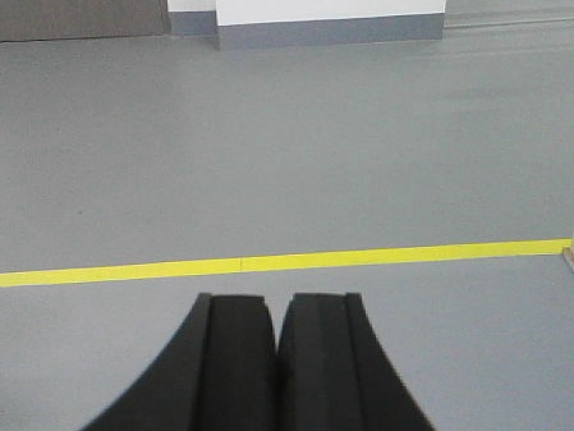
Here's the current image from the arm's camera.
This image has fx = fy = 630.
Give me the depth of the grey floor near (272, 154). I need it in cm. 194.7 cm
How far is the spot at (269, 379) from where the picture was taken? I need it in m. 0.102 m
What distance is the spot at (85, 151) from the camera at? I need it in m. 2.012 m
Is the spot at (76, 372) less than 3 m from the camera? Yes
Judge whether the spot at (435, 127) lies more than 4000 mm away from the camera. No
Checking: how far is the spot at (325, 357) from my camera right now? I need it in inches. 4.0 in
